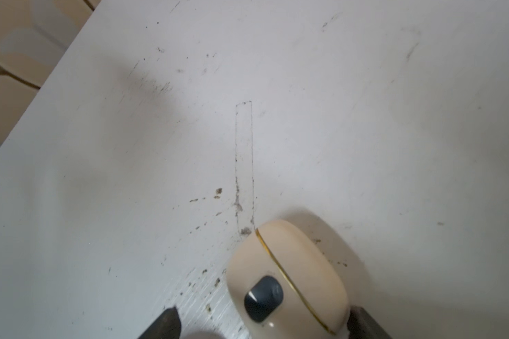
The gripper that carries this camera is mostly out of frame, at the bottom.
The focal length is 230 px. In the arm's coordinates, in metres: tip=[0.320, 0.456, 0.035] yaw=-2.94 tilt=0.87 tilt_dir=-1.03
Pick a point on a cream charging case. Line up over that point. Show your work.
Cream charging case: at (285, 292)
Where the gripper would land: (261, 320)
Error right in the image ≈ 0.011 m
Error up in the image ≈ 0.010 m
Image right, in the arm's axes = (cos(yaw), sin(yaw)) = (cos(-2.94), sin(-2.94)) = (-0.980, -0.200)
Image up, in the arm's axes = (-sin(yaw), cos(yaw)) = (0.200, -0.980)
Move = error right * image right + error up * image up = 0.011 * (-0.980, -0.200) + 0.010 * (0.200, -0.980) = (-0.009, -0.012) m
Goal = tip + move = (0.320, 0.456) + (-0.009, -0.012) = (0.311, 0.444) m
Distance to move = sqrt((-0.009)^2 + (-0.012)^2) = 0.015 m
Already lined up (within 0.02 m)? 0.015 < 0.02, so yes
